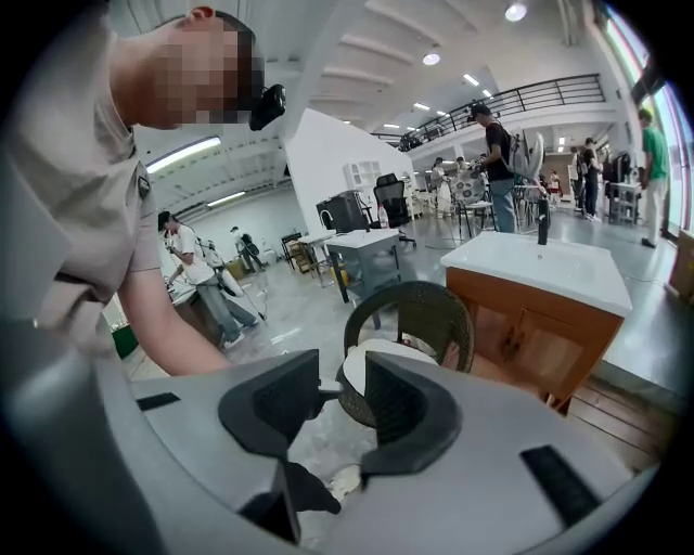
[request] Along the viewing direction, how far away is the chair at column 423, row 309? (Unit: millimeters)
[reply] 641 mm
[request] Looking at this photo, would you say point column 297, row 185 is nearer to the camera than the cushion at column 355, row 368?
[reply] no
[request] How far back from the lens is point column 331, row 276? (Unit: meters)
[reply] 2.933 m
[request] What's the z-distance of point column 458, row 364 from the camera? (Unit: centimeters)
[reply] 40.3 cm
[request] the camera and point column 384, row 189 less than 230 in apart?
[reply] yes
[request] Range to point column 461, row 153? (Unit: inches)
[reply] 164.8 in
